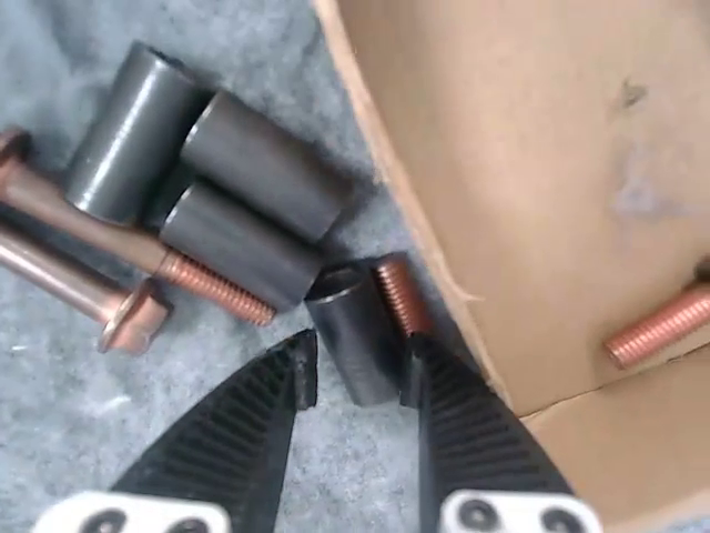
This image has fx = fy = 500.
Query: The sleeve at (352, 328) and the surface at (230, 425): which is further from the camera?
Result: the sleeve at (352, 328)
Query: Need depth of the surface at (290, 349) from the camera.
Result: about 12.4 cm
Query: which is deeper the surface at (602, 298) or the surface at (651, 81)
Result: the surface at (602, 298)
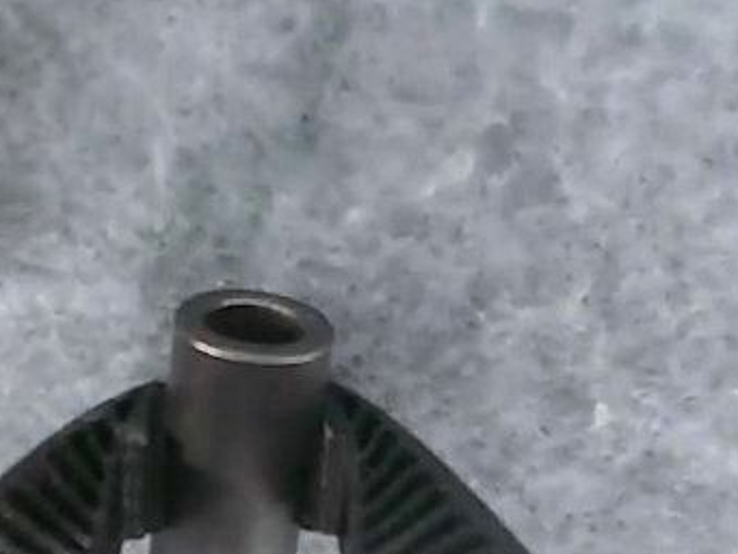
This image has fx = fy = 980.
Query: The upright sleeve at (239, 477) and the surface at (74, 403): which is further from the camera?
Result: the surface at (74, 403)
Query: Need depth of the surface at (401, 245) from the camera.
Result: about 13.0 cm
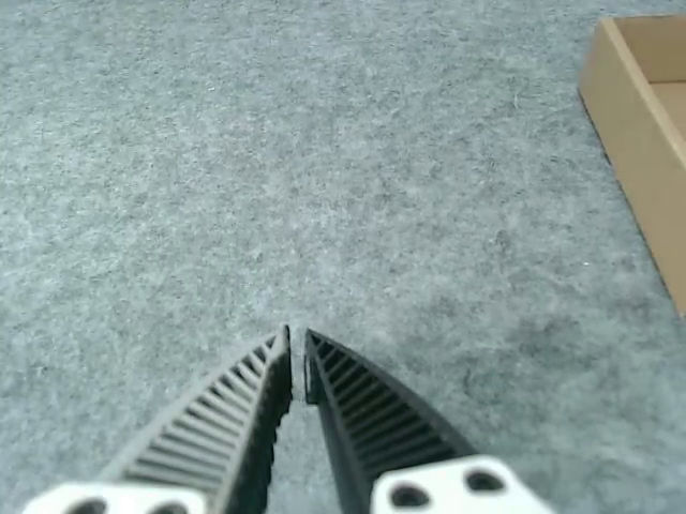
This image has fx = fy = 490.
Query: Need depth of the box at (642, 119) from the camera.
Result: about 19.7 cm
